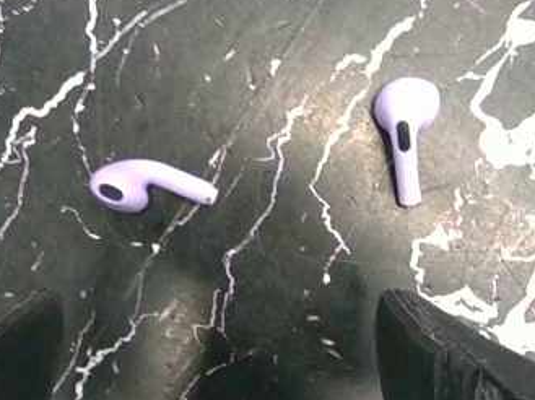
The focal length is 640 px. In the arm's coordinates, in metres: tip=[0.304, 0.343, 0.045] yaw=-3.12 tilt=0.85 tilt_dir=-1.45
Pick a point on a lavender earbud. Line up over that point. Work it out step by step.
Lavender earbud: pixel (119, 186)
Going straight down, the gripper lands at: (232, 285)
Offset right in the picture ≈ -0.026 m
Offset up in the picture ≈ 0.027 m
Picture right, in the arm's axes = (cos(yaw), sin(yaw)) = (cos(-3.12), sin(-3.12)) = (-1.000, -0.022)
Picture up, in the arm's axes = (-sin(yaw), cos(yaw)) = (0.022, -1.000)
Move = offset right × picture right + offset up × picture up = -0.026 × (-1.000, -0.022) + 0.027 × (0.022, -1.000) = (0.027, -0.026) m
Target = tip + move = (0.304, 0.343) + (0.027, -0.026) = (0.331, 0.317) m
Distance to move = √(0.027² + (-0.026)²) = 0.037 m
Lined up to begin with (within 0.02 m)? 0.037 ≥ 0.02, so no
